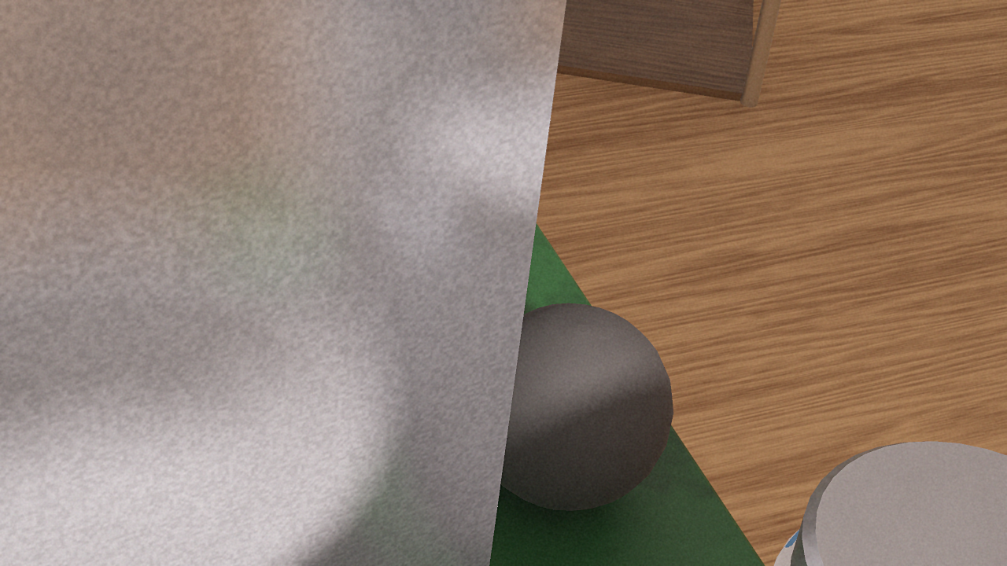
Pixel <759, 553> and the ball at <584, 409>: which one is nearer to the camera? Tell me briefly.
The ball at <584, 409> is closest.
Pixel <85, 97> and pixel <532, 296>: which one is nearer to the camera? Tell me briefly.
Pixel <85, 97> is closest.
Pixel <374, 490> and pixel <39, 16>: which one is nearer to the camera? Tell me briefly.
Pixel <39, 16> is closest.
Need depth of pixel <389, 9> from the camera. Report lengths in millimetres. A rough figure will do. Tell me briefly.
Its depth is about 248 millimeters.
Estimate, in the real 3D scene, the distance from the ball at <584, 409> to pixel <389, 9>. Report lengths in millimetres. A rough figure will do. Tell me briefly.
Best guess: 184 millimeters.
